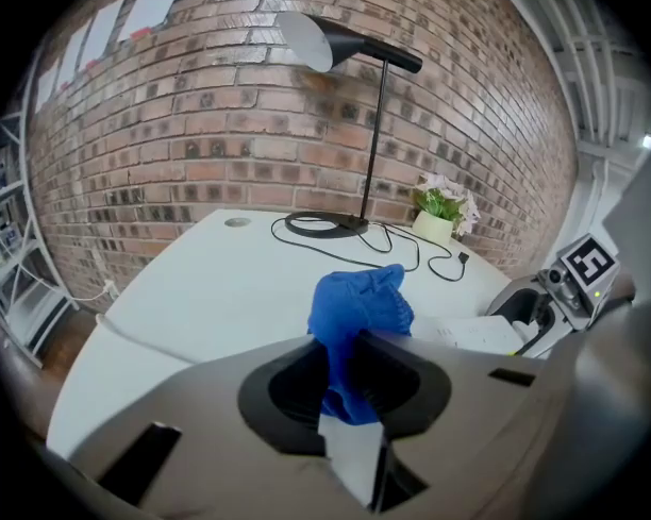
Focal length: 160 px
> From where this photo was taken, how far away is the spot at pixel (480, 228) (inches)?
22.7 inches.
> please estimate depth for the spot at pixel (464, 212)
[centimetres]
33.2 centimetres.
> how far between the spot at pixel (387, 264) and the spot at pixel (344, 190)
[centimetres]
25.8 centimetres.
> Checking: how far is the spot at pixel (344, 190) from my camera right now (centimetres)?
42.4 centimetres.
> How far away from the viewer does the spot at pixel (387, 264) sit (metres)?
0.279 metres.
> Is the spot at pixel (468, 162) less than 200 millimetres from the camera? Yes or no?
No.
